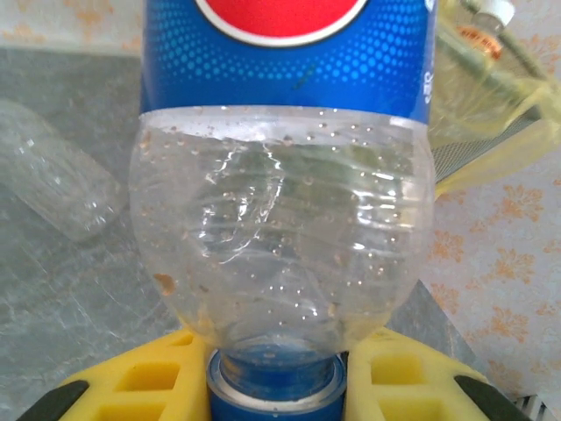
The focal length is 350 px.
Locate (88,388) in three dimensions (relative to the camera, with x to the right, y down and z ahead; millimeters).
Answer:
(-34, 31, 61)

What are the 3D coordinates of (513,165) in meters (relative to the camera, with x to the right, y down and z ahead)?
(0.172, -0.033, 0.248)

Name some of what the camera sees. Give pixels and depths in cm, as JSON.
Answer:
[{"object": "blue-labelled bottle", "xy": [280, 264], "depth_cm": 6.0}, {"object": "orange-labelled bottle", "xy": [486, 30], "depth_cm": 32.8}]

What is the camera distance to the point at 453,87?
0.192m

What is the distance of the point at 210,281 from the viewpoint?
0.061 m

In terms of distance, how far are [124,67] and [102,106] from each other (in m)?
0.090

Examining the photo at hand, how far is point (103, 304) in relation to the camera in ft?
0.949

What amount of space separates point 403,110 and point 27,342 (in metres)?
0.300

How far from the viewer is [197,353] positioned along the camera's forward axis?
0.072m

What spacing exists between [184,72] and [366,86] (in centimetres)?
3.2

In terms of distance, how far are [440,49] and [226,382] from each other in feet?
0.639

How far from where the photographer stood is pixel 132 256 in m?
0.324

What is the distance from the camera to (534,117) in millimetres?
197

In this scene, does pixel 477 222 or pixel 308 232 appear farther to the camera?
pixel 477 222

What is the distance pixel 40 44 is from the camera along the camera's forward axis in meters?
0.424

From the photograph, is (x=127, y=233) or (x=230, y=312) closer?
(x=230, y=312)

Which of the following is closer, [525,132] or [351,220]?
[351,220]

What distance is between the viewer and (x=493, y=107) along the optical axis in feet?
0.634
